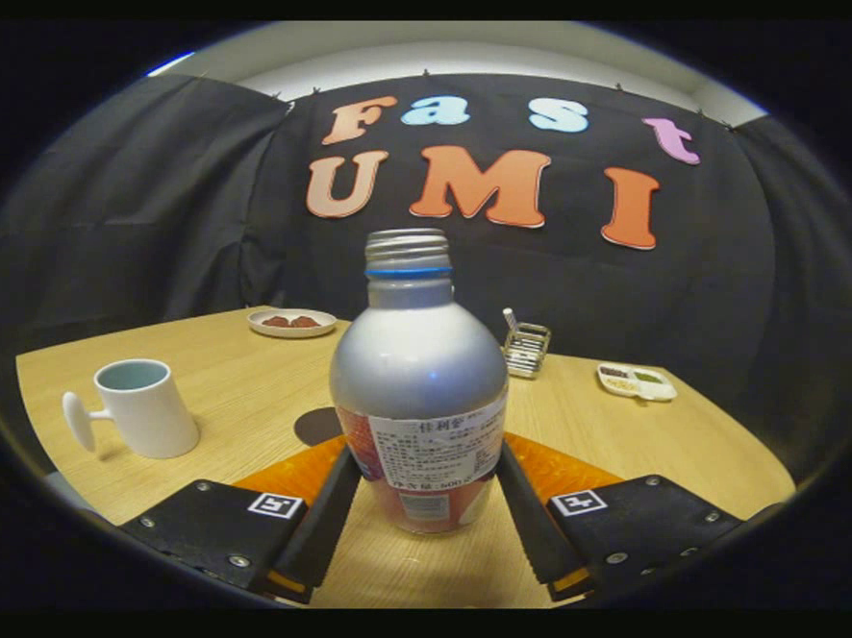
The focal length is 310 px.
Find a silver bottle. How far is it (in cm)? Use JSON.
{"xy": [419, 373], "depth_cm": 9.2}
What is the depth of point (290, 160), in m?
0.95
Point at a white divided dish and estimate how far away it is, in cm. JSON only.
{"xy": [637, 381], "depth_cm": 49.1}
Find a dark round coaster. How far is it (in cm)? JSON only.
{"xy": [316, 425], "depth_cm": 32.7}
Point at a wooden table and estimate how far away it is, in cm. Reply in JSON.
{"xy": [246, 392], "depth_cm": 36.9}
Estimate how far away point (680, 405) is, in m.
0.40
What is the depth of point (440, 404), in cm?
9.2
